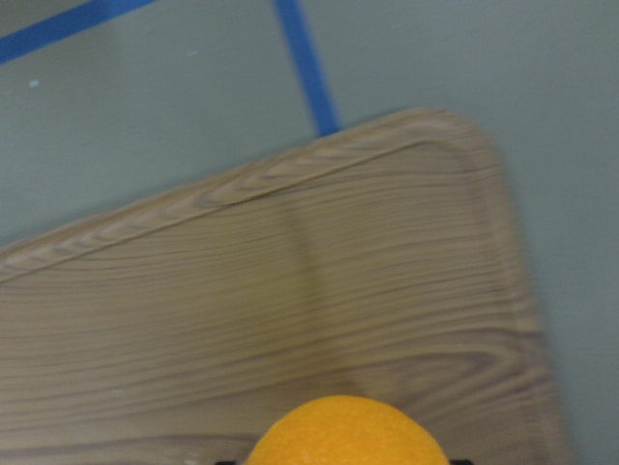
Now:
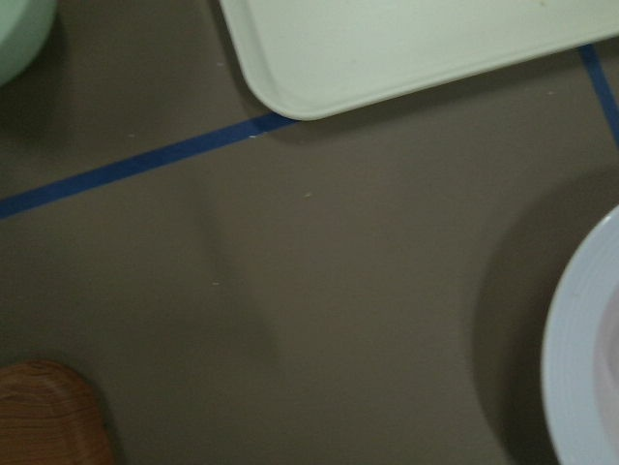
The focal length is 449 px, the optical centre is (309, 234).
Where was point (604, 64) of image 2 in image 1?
out of view
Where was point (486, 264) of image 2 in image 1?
out of view
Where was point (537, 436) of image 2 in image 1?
out of view
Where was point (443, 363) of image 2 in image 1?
out of view
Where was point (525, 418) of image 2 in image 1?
out of view
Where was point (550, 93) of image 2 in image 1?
out of view
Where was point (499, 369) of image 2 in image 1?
out of view
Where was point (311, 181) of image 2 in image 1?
out of view
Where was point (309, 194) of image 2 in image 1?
out of view
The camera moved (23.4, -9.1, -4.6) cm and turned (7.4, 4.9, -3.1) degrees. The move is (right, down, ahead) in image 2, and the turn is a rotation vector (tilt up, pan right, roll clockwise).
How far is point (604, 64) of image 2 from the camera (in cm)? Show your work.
Same point in image 1: out of view, so can't triangulate
Estimated depth ≈ 26.1 cm
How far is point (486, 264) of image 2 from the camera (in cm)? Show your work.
Same point in image 1: out of view, so can't triangulate
Estimated depth ≈ 25.4 cm
